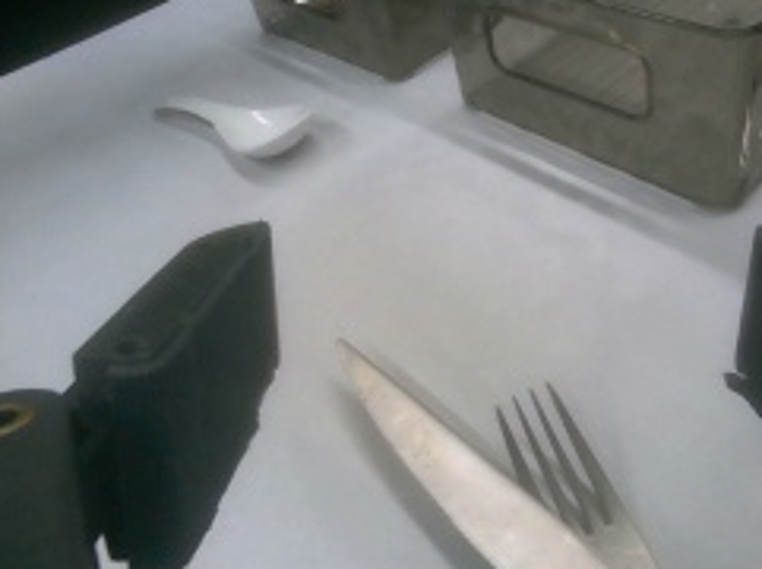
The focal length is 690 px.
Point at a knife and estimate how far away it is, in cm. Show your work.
Location: (545, 561)
Opposite edges: (447, 512), (492, 463)
Apparent span = √((492 − 447)² + (512 − 463)²) = 67 px
True span ≈ 1.7 cm
Distance from the camera = focal length × true span / apparent span = 690 × 1.7 / 67 = 17.5 cm
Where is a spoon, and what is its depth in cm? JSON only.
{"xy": [260, 131], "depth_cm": 35.0}
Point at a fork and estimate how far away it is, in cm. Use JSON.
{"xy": [583, 501], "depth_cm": 18.9}
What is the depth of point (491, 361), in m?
0.230
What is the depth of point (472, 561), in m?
0.184
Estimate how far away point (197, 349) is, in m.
0.072
